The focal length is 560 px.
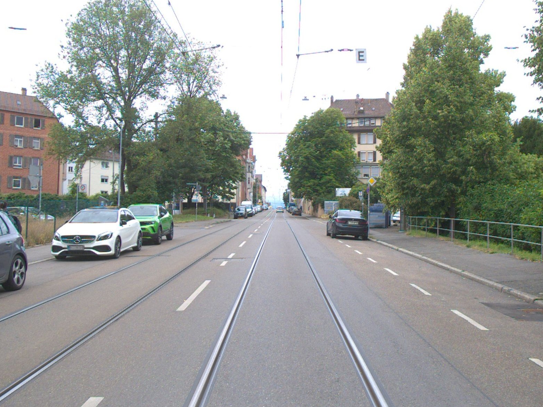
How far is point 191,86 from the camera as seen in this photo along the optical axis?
5207 centimetres

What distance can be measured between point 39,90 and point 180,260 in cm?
4215

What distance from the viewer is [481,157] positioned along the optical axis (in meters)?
23.7

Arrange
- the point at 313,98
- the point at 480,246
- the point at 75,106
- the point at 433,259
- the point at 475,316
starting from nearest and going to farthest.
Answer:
the point at 475,316 < the point at 433,259 < the point at 480,246 < the point at 313,98 < the point at 75,106

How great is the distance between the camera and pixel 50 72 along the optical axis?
52850 mm

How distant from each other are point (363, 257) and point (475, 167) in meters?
9.00

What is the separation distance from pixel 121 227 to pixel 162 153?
33.0m

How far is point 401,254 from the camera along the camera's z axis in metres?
19.2

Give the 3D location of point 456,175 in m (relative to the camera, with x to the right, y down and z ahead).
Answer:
(8.14, -1.16, 24.42)

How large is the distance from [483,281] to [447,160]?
13.7m

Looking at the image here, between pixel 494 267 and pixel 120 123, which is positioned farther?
pixel 120 123

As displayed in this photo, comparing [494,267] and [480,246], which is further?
[480,246]

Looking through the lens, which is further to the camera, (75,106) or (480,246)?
(75,106)

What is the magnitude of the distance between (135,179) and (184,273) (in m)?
38.5

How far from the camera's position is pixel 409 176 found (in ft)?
87.3

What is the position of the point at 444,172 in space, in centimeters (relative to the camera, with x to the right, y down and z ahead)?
(786, -135, 2524)

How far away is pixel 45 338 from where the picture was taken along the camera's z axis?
662 cm

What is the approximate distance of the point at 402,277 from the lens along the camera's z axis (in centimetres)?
1279

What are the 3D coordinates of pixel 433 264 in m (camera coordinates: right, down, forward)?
(4.70, 1.69, 16.17)

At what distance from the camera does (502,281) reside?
11864 millimetres

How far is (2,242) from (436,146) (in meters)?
19.3

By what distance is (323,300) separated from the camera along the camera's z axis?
9087mm

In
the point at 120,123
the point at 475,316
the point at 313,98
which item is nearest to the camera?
the point at 475,316
